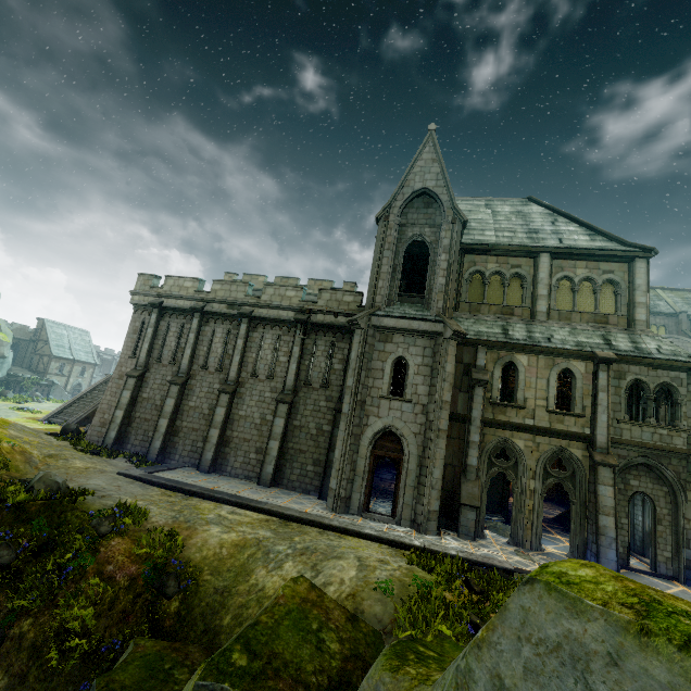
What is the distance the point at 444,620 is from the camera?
7412mm

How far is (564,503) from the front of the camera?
25792 millimetres

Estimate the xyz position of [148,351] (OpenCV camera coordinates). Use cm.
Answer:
(-1198, 36, 2109)

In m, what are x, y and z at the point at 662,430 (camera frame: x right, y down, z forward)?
(12.79, 3.45, 14.06)

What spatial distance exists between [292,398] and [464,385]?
8634mm

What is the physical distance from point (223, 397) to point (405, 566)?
13.0 meters

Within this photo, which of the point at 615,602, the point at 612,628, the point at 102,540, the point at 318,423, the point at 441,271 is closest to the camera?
the point at 612,628

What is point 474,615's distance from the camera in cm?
785

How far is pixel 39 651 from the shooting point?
769 centimetres

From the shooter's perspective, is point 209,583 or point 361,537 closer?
point 209,583

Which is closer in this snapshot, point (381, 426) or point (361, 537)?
point (361, 537)

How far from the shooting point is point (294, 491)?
56.5 ft

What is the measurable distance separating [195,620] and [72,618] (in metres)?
2.81

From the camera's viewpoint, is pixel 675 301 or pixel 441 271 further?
pixel 675 301

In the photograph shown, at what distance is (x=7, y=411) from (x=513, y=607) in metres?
43.7

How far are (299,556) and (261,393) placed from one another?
10293 mm

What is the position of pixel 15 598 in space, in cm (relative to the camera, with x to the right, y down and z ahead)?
(-778, 596, 820)

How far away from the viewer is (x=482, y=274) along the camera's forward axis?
1847cm

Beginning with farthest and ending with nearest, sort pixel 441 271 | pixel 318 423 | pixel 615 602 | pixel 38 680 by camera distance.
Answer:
pixel 318 423
pixel 441 271
pixel 38 680
pixel 615 602

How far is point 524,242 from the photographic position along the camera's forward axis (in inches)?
724

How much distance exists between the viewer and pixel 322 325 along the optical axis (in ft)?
63.4

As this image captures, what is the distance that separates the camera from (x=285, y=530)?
39.6ft

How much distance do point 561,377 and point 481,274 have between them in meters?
11.7
